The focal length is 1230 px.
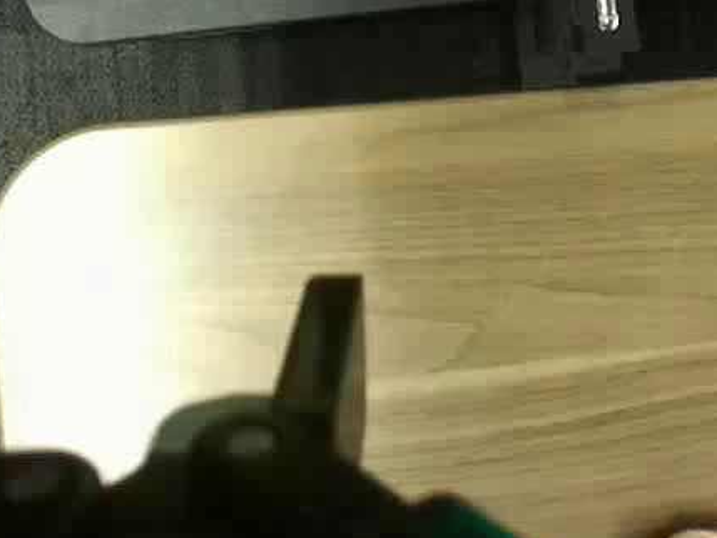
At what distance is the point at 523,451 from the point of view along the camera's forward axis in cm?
49.3

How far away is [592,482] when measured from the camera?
496 millimetres

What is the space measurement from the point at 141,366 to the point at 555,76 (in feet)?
0.650

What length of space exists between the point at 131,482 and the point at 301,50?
111.7cm

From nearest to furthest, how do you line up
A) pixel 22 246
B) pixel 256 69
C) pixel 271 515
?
pixel 271 515 → pixel 22 246 → pixel 256 69

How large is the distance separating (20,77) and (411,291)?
82.3cm

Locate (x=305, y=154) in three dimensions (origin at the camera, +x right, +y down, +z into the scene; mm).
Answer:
(-20, -45, 474)

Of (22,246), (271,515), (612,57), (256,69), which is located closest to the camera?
(271,515)

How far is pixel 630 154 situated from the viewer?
1.582ft

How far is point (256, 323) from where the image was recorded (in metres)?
0.480

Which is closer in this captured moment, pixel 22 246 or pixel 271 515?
pixel 271 515

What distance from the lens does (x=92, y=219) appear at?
1.547ft

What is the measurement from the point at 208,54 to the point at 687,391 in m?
0.811

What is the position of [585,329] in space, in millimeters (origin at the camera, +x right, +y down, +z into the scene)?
(91, 24, 489)

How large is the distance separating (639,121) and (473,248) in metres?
0.084

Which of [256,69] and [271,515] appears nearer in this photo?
[271,515]

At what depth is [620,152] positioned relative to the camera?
0.482 m

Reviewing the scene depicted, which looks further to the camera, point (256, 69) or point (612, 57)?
point (256, 69)

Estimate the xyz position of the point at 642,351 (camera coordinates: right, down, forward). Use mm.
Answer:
(115, 33, 492)

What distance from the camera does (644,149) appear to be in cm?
48.2

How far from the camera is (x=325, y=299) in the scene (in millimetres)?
148

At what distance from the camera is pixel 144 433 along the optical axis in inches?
19.00

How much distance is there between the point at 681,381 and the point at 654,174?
85 mm
